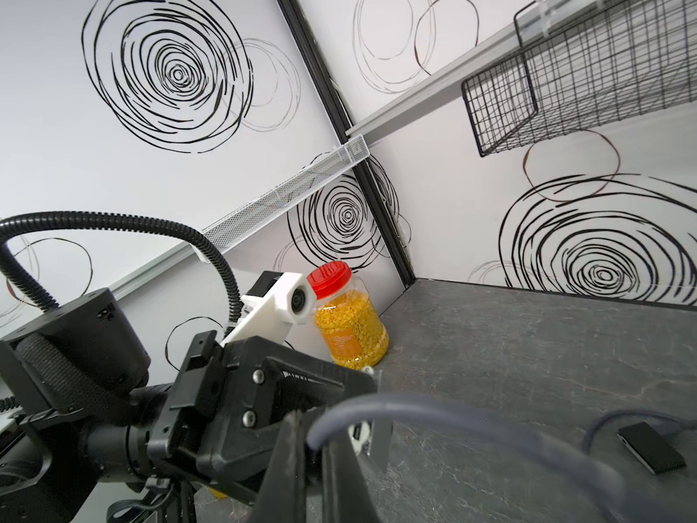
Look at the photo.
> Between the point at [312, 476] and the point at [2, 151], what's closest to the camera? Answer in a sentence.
Looking at the point at [312, 476] and the point at [2, 151], what sits nearer the lens is the point at [312, 476].
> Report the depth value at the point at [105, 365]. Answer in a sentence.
The range from the camera to the point at [105, 365] is 163 mm.
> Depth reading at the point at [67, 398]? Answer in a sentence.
The point at [67, 398] lies at roughly 147 mm from the camera.
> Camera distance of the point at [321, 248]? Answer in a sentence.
The point at [321, 248] lies at roughly 763 mm from the camera.
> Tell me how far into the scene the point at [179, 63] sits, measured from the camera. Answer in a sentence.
From where the picture was taken, the point at [179, 63] is about 562 mm away.
